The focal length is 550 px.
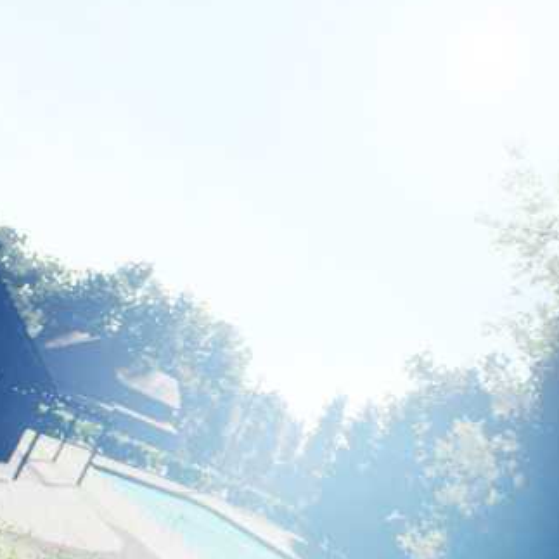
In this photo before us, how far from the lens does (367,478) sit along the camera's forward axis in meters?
37.8

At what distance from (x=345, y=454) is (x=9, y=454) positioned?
25.2 metres

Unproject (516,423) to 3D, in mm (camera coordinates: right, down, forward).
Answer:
(9058, 5542, 19831)

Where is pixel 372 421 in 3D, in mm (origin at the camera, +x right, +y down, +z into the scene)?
(7667, 11751, 43218)

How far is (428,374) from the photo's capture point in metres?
56.0

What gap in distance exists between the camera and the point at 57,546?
14.0 meters

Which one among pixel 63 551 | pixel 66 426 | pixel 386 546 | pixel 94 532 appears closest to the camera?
pixel 63 551

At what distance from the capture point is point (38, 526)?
15.1 meters

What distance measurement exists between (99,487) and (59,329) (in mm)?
58419

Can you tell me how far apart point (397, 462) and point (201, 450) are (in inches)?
1679

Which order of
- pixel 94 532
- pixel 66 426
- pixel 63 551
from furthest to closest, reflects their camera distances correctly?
pixel 66 426, pixel 94 532, pixel 63 551

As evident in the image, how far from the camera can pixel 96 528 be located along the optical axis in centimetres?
1756

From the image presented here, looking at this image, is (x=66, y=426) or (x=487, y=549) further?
(x=66, y=426)

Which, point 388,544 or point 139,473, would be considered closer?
point 388,544

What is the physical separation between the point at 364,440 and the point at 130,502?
71.3 ft

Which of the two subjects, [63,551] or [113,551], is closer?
[63,551]

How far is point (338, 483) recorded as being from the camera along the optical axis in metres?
40.9

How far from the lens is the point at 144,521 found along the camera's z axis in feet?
72.4

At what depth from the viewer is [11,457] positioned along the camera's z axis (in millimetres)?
22856

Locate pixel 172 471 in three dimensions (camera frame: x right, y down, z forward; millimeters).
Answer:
(-9022, 16600, 45814)

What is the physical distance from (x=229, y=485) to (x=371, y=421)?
50.0 ft

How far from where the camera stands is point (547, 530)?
57.0 ft

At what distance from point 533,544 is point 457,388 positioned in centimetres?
4178
